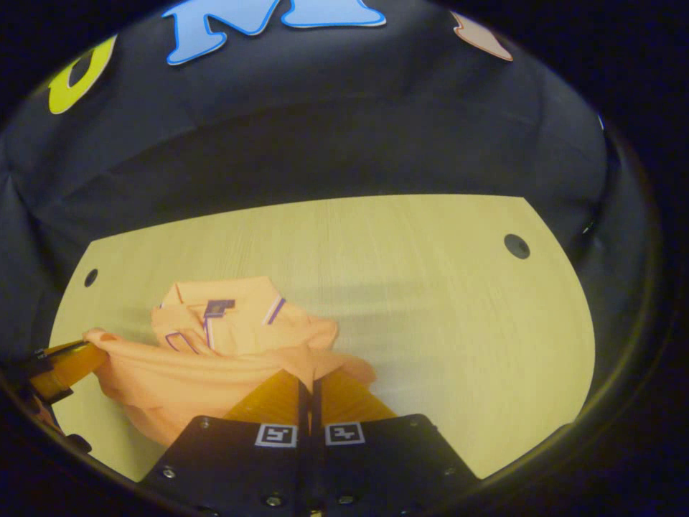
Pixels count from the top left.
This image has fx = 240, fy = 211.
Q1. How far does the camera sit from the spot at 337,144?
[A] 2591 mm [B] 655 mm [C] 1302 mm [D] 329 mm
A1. D

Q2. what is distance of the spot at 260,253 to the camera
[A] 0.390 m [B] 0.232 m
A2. A

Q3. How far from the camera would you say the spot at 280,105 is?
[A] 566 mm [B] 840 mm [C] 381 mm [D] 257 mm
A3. D

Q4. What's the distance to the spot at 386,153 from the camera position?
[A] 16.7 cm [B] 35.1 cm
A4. B

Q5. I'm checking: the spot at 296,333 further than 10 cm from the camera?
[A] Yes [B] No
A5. A

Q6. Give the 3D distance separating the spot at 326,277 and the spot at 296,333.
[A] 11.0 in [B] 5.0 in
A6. B

